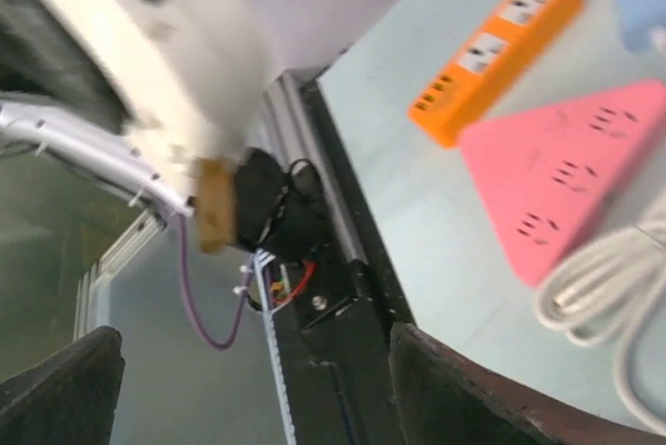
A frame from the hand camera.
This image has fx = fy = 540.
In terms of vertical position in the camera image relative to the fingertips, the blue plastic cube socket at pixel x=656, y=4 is further up.
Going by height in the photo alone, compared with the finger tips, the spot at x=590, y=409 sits lower.
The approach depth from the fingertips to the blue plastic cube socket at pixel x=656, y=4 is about 0.29 m.
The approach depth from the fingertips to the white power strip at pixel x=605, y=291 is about 0.12 m.
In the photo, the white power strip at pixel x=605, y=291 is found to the right of the gripper.
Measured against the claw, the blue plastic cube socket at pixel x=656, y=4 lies right.
